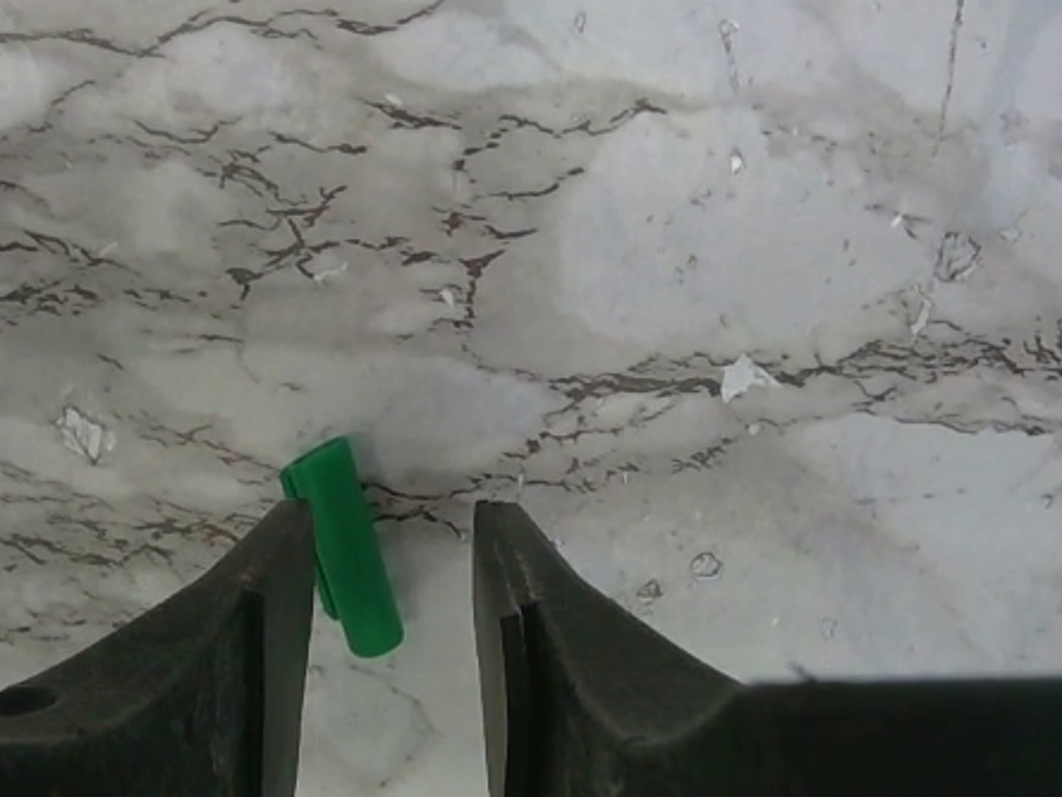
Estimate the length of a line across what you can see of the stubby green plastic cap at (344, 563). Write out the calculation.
True span: about 4.1 cm
Edge pixels: (311, 450), (373, 657)
Apparent span = sqrt((373 - 311)^2 + (657 - 450)^2) = 216 px
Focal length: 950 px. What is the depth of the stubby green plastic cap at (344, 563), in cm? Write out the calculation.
Distance from the camera = focal length * true span / apparent span = 950 * 4.1 / 216 = 18.0 cm
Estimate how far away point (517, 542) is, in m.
0.120
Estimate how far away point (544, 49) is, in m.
0.159
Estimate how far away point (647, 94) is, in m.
0.161
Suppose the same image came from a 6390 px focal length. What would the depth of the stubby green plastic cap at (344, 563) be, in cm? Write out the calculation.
Distance from the camera = focal length * true span / apparent span = 6390 * 4.1 / 216 = 121.3 cm
